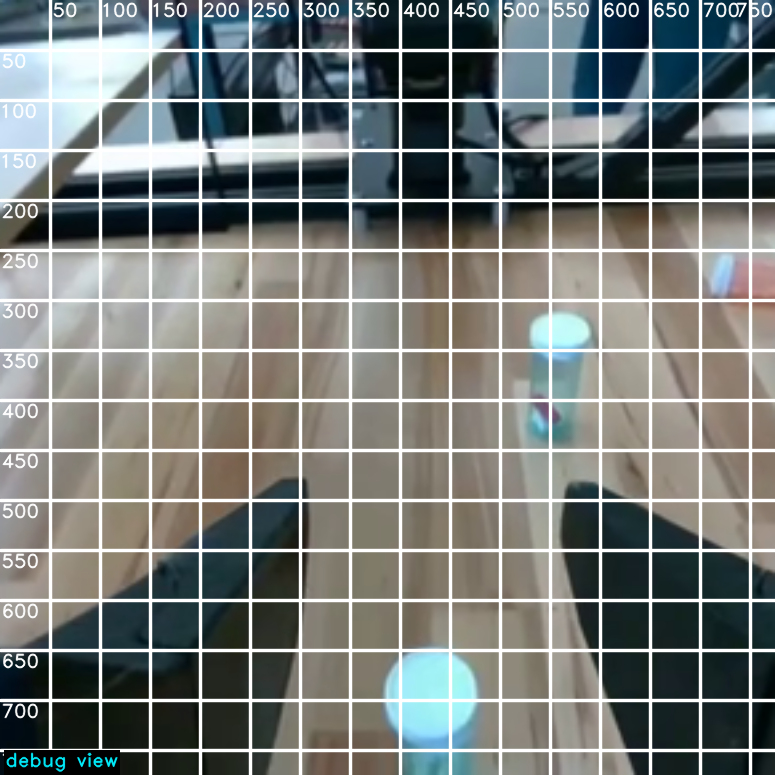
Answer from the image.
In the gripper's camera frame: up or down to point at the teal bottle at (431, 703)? Down
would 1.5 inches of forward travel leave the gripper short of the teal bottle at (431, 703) Yes
